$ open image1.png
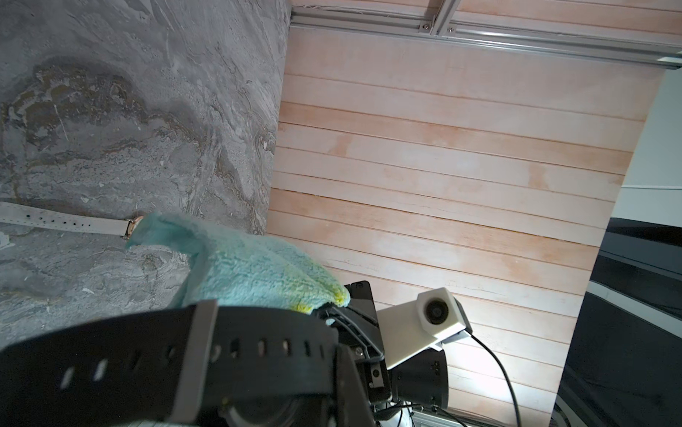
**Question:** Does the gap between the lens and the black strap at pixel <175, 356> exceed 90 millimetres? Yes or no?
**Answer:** no

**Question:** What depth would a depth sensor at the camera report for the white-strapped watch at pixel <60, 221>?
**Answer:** 202 millimetres

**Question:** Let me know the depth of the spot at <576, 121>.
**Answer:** 658 millimetres

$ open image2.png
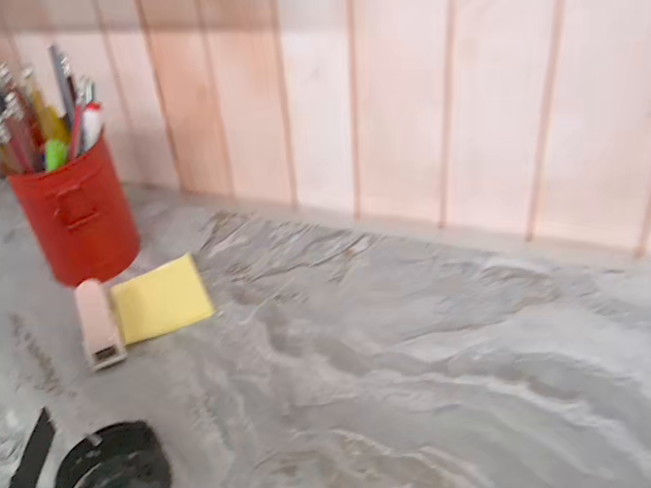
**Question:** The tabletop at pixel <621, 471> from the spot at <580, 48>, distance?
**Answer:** 261 millimetres

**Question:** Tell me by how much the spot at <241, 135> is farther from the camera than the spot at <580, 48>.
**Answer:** 151 millimetres

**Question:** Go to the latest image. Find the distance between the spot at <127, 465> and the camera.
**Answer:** 351 millimetres

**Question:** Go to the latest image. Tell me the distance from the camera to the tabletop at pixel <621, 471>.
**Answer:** 380 millimetres

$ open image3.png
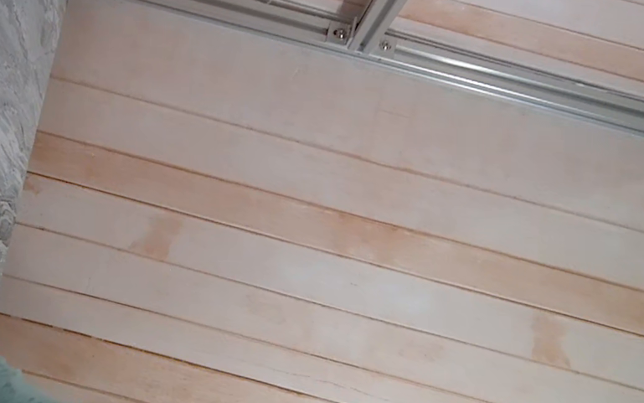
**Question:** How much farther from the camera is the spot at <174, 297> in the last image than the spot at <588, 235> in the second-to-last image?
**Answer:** 167 millimetres

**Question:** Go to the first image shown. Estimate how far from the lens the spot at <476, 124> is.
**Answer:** 677 millimetres

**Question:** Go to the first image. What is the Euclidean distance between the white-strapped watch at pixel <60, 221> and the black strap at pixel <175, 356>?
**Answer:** 247 millimetres

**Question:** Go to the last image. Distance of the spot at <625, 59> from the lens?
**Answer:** 756 millimetres

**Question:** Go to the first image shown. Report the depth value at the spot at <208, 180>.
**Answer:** 393 millimetres

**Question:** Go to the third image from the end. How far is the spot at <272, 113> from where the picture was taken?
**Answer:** 589 millimetres

